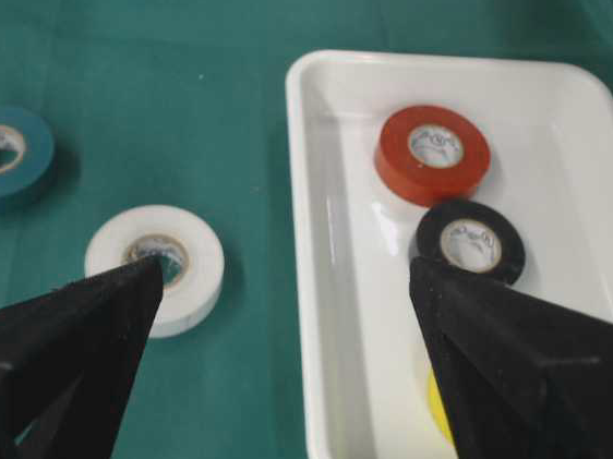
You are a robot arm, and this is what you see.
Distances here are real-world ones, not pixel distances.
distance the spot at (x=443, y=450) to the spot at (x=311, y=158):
18.7 centimetres
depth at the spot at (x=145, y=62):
49.4 centimetres
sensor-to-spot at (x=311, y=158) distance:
43.7 centimetres
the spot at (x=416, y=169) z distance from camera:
44.6 centimetres
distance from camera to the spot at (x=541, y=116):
50.9 centimetres
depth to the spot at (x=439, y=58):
48.0 centimetres
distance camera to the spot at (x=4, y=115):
43.3 centimetres
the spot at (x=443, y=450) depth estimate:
36.9 centimetres
